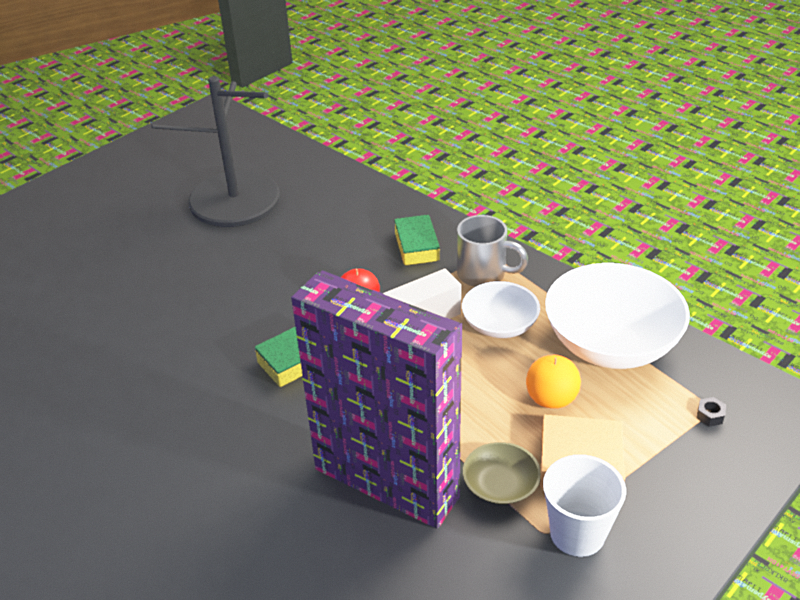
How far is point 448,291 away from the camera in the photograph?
1.323 metres

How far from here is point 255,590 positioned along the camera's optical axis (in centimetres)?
103.6

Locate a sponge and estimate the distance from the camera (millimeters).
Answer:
(417, 239), 1458 millimeters

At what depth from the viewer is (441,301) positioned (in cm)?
132.7

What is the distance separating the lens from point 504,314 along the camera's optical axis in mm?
1355

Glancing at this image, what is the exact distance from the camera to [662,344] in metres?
1.273

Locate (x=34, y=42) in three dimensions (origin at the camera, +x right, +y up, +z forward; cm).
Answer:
(-156.0, 109.9, 404.5)

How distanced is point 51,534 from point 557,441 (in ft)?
1.981

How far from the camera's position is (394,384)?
38.19 inches

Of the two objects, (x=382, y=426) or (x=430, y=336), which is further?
(x=382, y=426)

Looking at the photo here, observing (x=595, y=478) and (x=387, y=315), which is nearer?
(x=387, y=315)

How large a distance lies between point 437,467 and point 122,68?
11.133 feet

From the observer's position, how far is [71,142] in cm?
353.4

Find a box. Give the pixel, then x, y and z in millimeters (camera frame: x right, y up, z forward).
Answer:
(382, 394), at (-18, -99, 992)

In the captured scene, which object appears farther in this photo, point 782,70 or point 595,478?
point 782,70

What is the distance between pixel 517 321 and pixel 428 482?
1.218ft

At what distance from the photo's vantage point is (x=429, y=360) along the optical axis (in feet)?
3.006

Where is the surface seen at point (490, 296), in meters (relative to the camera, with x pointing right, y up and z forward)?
(0.131, 0.005, 1.370)

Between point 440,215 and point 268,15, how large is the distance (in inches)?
97.38
